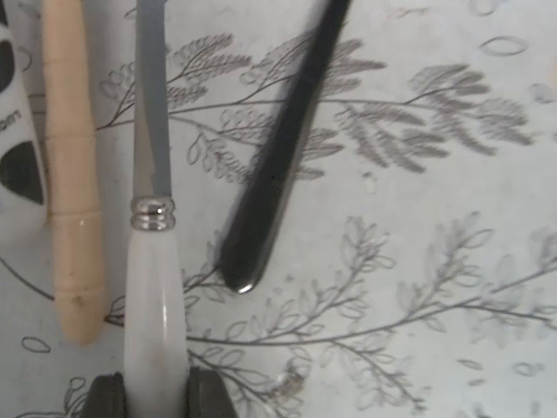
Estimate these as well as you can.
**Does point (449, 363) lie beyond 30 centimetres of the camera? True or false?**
false

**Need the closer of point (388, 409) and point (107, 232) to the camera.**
point (107, 232)

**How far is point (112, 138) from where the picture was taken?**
about 10.1 centimetres

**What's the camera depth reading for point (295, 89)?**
about 11.3 centimetres

